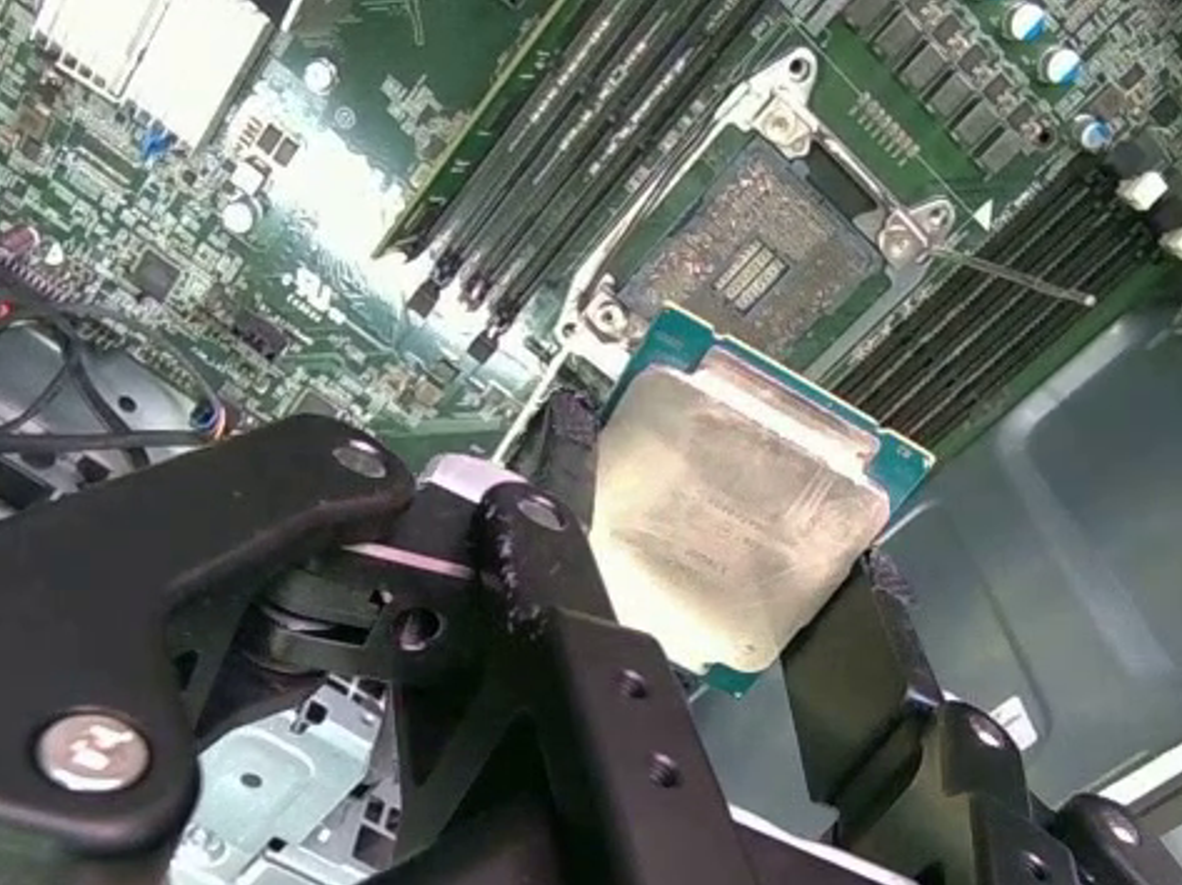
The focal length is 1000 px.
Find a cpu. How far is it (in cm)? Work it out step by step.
Location: (735, 518)
Edges: (598, 437), (843, 582)
Apparent span = √((843 - 598)² + (582 - 437)²) = 285 px
Physical span ≈ 4.3 cm
Depth = focal length × physical span / apparent span = 1000 × 4.3 / 285 = 15.1 cm
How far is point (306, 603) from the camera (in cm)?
10.0
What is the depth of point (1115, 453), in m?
0.268
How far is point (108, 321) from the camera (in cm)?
29.5
